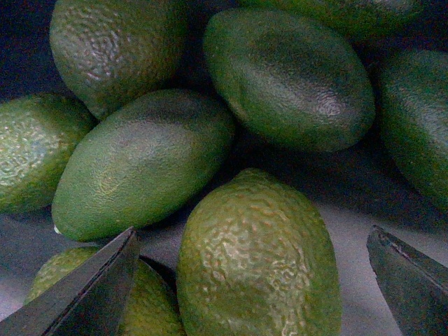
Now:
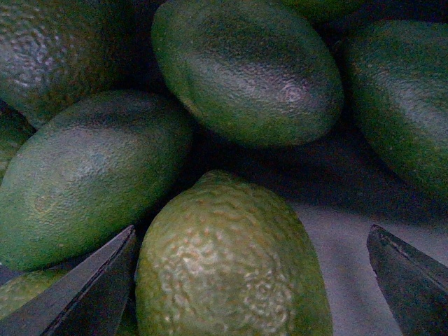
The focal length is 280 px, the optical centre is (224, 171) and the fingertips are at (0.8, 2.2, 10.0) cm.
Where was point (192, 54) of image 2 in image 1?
[248, 65]
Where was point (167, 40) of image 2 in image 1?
[224, 50]
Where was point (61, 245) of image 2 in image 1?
[118, 221]
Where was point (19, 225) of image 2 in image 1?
[85, 200]
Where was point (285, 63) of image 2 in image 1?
[330, 82]
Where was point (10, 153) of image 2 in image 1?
[72, 136]
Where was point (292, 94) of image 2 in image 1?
[333, 109]
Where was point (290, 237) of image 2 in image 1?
[314, 235]
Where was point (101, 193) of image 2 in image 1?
[159, 179]
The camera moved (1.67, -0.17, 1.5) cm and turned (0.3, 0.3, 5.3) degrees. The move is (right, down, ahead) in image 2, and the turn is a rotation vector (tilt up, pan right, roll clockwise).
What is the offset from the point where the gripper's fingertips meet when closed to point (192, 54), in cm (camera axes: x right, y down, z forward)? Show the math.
Match in image 1: (248, 65)
Lens distortion: small
Without the rotation = (248, 65) rotated by (-0.3, -0.3, -5.3) degrees = (237, 65)
Disparity in x = 237 − 192 = 45 px
Pixels from centre = 237 − 224 = 13 px
Depth = (focal length × move right − pixels from centre × move ahead) / disparity = (280 × 1.67 − 13 × 1.5) / 45 = (467.6 − 19.5) / 45 = 448.1 / 45 = 10.0 cm
Right of the camera = (x − centre x) × depth / focal length = (192 − 224) × 10.0 / 280 = -1.1 cm
Down from the camera = (y − centre y) × depth / focal length = (54 − 171) × 10.0 / 280 = -4.2 cm
Offset = (right, down, depth) − fingertips = (-1.1, -4.2, 10.0) − (0.8, 2.2, 10.0) = (-1.9, -6.4, 0.0) cm
Between the fingers? no
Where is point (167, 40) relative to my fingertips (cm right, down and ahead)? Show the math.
Match in image 1: (224, 50)
Lens distortion: small
Without the rotation = (224, 50) rotated by (-0.3, -0.3, -5.3) degrees = (211, 52)
Disparity in x = 211 − 167 = 44 px
Pixels from centre = 211 − 224 = -13 px
Depth = (focal length × move right − pixels from centre × move ahead) / disparity = (280 × 1.67 − (-13) × 1.5) / 44 = (467.6 − (-19.5)) / 44 = 487.1 / 44 = 11.1 cm
Right of the camera = (x − centre x) × depth / focal length = (167 − 224) × 11.1 / 280 = -2.3 cm
Down from the camera = (y − centre y) × depth / focal length = (40 − 171) × 11.1 / 280 = -5.2 cm
Offset = (right, down, depth) − fingertips = (-2.3, -5.2, 11.1) − (0.8, 2.2, 10.0) = (-3.1, -7.4, 1.1) cm
Between the fingers? no
